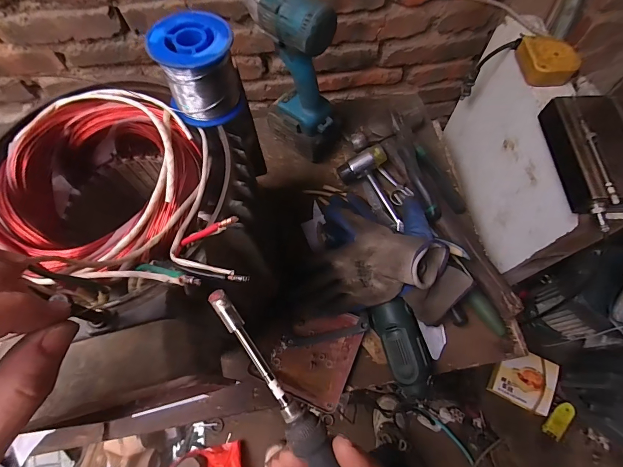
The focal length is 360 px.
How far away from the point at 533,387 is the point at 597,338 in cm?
23.3

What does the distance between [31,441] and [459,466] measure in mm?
1146

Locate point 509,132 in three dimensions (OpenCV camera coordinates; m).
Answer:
(0.306, -0.157, 0.550)

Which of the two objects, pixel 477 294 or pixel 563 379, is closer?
pixel 477 294

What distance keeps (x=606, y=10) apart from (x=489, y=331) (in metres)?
0.531

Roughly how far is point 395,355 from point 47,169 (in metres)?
0.412

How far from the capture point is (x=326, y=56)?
75.8 centimetres

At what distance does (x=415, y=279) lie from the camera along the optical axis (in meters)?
0.405

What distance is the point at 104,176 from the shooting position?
367 millimetres

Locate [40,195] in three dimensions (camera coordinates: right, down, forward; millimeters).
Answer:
(-236, -33, 310)

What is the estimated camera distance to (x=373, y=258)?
17.98 inches

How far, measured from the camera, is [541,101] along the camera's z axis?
484mm

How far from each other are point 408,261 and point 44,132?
0.376m

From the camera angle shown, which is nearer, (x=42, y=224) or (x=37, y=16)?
(x=42, y=224)

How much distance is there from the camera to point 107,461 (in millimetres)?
1102

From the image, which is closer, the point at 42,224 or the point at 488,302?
the point at 42,224

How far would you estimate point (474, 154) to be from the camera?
25.67 inches

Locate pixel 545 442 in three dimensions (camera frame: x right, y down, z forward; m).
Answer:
(0.706, 0.631, 1.074)

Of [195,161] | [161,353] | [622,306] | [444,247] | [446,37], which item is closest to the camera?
[161,353]

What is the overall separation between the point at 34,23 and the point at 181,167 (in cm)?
61.1

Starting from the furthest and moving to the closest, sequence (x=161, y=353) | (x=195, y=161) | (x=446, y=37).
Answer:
(x=446, y=37) → (x=195, y=161) → (x=161, y=353)

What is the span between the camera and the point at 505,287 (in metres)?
0.464

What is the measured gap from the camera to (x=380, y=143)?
0.568 metres
